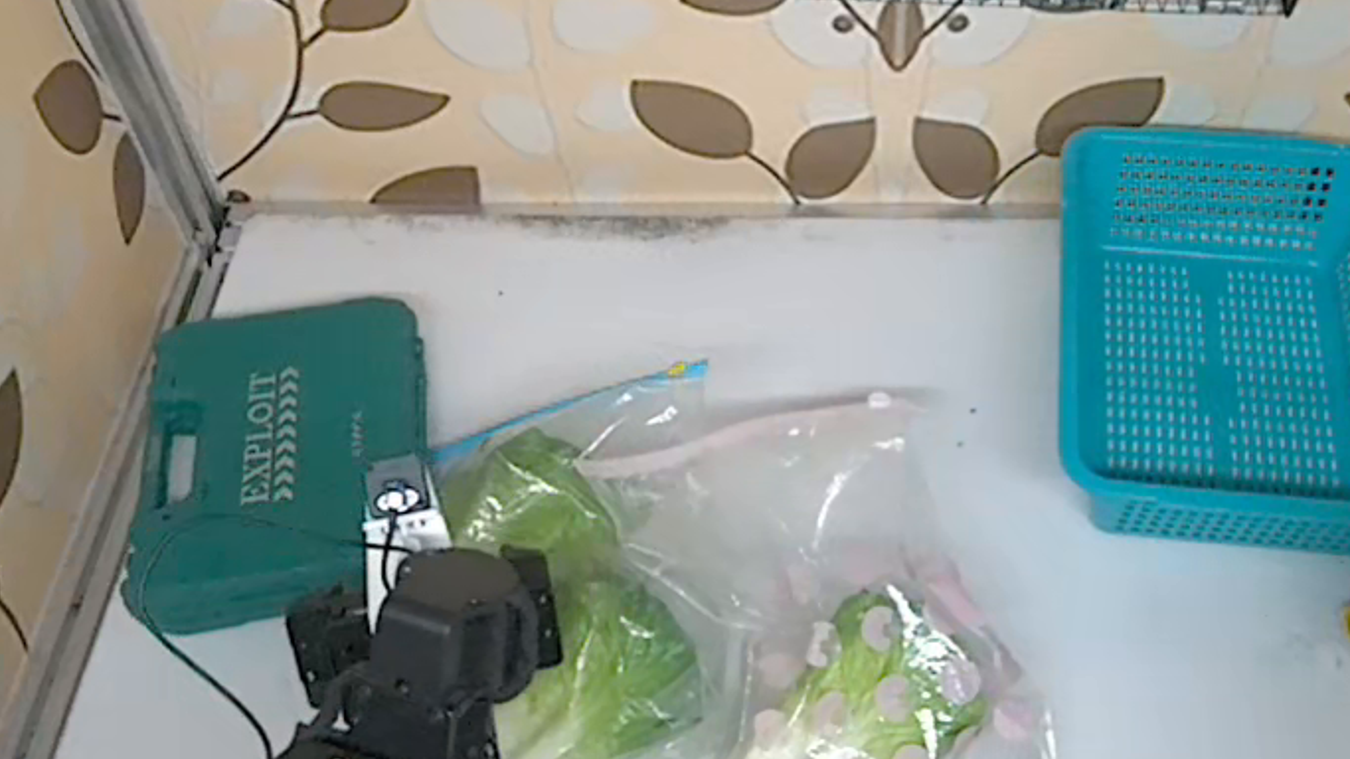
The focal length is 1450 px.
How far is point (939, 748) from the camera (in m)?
0.854
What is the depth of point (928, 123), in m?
1.197
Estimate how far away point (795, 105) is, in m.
1.179
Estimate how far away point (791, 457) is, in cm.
98.5
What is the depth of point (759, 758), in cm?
84.4
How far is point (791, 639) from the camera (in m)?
0.850
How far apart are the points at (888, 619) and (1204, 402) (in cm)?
37.7
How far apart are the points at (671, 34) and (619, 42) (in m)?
0.044
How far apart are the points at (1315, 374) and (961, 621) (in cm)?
40.1
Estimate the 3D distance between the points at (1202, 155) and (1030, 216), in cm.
15.6
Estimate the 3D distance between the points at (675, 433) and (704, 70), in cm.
33.1
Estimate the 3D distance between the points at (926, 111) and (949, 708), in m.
0.527
